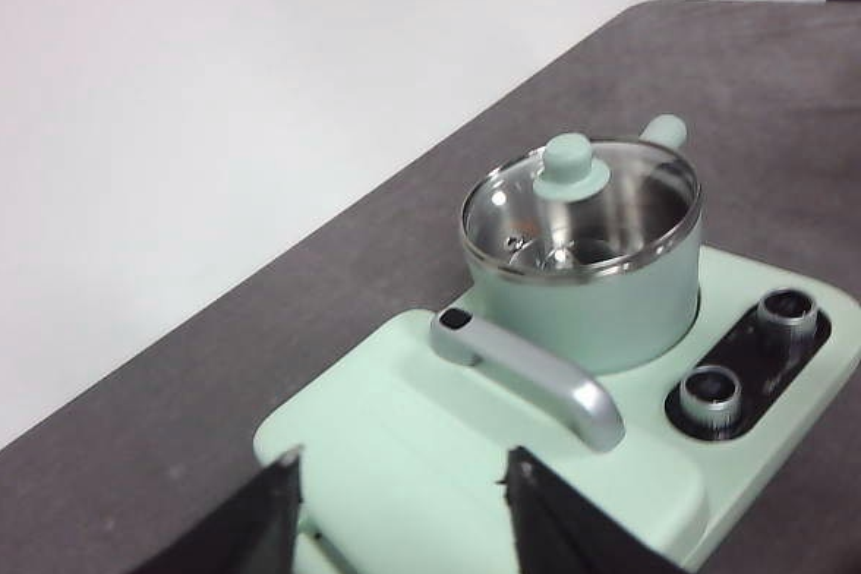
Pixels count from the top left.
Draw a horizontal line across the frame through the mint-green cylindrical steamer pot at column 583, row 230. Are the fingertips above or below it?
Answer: below
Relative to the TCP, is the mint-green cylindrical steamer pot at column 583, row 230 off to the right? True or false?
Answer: true
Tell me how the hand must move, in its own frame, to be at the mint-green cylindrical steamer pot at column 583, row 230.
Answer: right: 11.7 cm / down: 3.2 cm / forward: 32.2 cm
